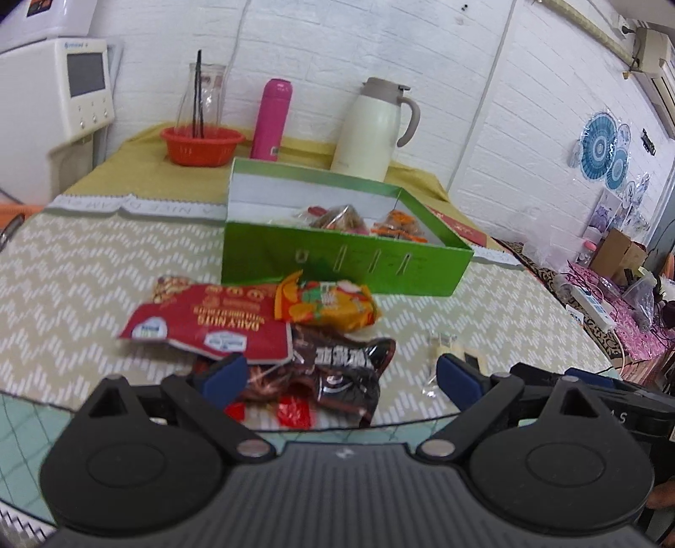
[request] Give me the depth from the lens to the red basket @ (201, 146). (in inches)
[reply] Around 19.9 inches.
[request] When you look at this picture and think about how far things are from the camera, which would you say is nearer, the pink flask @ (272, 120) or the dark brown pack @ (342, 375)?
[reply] The dark brown pack.
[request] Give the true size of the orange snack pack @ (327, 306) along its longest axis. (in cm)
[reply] 9.4 centimetres.
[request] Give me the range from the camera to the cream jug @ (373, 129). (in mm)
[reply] Looks like 635 millimetres.
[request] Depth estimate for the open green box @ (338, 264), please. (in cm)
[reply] The depth is 30.8 centimetres.
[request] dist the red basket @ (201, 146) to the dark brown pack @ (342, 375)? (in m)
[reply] About 0.509 metres apart.
